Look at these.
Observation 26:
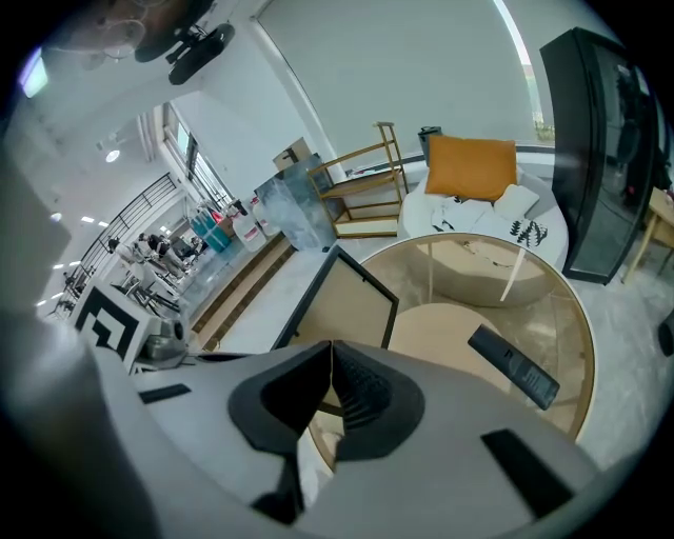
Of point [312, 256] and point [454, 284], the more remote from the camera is point [312, 256].
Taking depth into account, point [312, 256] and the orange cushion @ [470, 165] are 1.418 m apart.
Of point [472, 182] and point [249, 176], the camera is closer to point [472, 182].
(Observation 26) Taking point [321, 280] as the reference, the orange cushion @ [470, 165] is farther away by 0.446 m.
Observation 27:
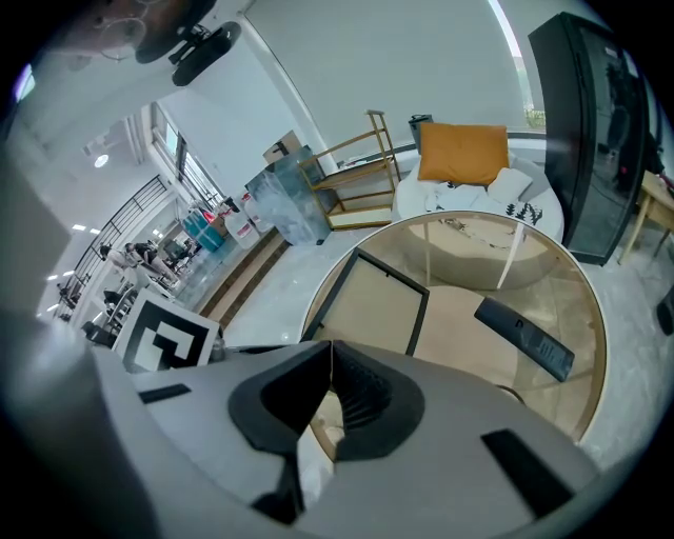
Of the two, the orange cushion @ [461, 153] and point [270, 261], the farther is point [270, 261].
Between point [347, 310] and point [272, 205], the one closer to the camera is point [347, 310].
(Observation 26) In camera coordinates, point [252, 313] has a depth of 1.291 m.
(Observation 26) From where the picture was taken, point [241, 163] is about 1.887 m away.
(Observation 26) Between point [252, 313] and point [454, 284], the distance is 1.488 m.
